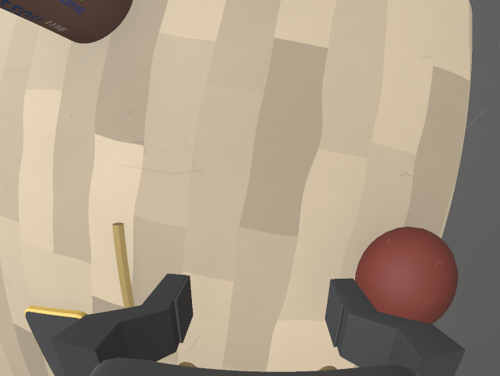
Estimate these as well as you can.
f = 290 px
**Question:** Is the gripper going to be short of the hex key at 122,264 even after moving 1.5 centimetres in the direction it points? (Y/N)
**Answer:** Y

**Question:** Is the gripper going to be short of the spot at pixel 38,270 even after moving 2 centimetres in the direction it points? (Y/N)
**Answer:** Y

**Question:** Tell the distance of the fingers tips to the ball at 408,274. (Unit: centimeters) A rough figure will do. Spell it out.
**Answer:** seven centimetres

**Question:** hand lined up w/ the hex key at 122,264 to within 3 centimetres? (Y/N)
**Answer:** N

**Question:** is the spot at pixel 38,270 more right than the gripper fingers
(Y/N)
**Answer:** N

